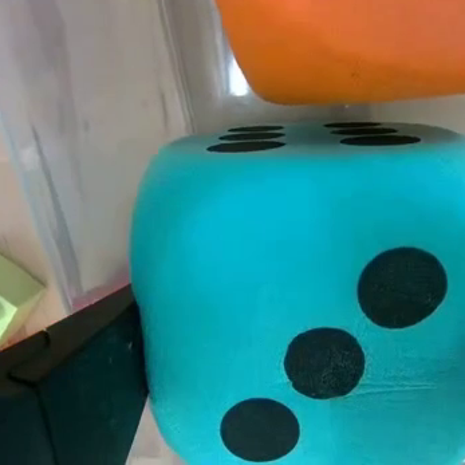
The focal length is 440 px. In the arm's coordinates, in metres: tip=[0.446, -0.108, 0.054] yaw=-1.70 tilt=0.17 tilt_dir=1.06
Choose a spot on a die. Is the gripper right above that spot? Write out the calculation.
Die: at (323, 245)
Where the gripper would land: (328, 294)
Gap right in the image ≈ 0.001 m
Gap up in the image ≈ 0.024 m
Image right, in the arm's axes = (cos(yaw), sin(yaw)) = (cos(-1.70), sin(-1.70)) = (-0.129, -0.992)
Image up, in the arm's axes = (-sin(yaw), cos(yaw)) = (0.992, -0.129)
Move = gap right × image right + gap up × image up = 0.001 × (-0.129, -0.992) + 0.024 × (0.992, -0.129) = (0.024, -0.004) m
Goal = tip + move = (0.446, -0.108) + (0.024, -0.004) = (0.470, -0.112) m
Distance to move = √(0.024² + (-0.004)²) = 0.024 m
Lined up (within 0.02 m)? 0.024 ≥ 0.02, so no
